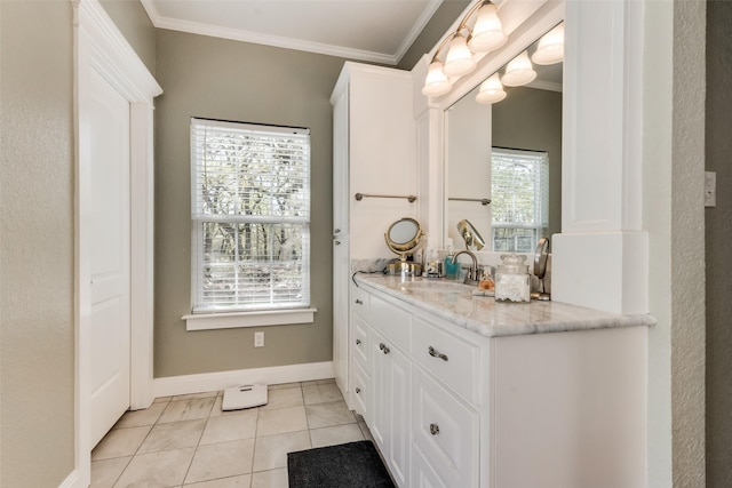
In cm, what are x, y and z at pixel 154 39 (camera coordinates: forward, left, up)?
(234, 149, 145)

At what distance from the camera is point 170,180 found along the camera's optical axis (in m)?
2.38

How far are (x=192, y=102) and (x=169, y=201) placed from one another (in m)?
0.75

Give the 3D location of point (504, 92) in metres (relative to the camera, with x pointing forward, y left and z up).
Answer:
(1.56, -0.66, 0.72)

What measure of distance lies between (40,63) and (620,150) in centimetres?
200

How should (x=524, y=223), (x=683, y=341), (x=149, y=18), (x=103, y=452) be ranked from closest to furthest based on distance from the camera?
1. (x=683, y=341)
2. (x=524, y=223)
3. (x=103, y=452)
4. (x=149, y=18)

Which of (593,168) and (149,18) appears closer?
(593,168)

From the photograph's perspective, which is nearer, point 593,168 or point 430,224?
point 593,168

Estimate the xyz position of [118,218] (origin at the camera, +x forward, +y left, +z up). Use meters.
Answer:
(2.00, 1.50, 0.15)

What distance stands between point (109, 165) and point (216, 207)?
0.69 m

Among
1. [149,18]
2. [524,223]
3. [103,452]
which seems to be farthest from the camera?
[149,18]

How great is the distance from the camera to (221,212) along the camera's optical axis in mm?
2473

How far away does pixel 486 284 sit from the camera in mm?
1336

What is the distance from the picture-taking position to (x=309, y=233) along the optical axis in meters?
2.64

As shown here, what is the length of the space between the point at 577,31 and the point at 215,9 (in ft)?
7.31

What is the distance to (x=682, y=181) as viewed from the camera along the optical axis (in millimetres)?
954

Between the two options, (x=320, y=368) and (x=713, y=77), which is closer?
(x=713, y=77)

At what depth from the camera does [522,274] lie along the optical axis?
3.68ft

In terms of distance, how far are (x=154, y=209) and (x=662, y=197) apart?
2734 mm

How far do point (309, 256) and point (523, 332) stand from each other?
2011 mm

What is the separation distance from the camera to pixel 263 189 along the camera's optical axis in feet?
8.34

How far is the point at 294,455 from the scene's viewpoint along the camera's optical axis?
169cm

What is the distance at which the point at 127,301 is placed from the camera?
7.00 ft
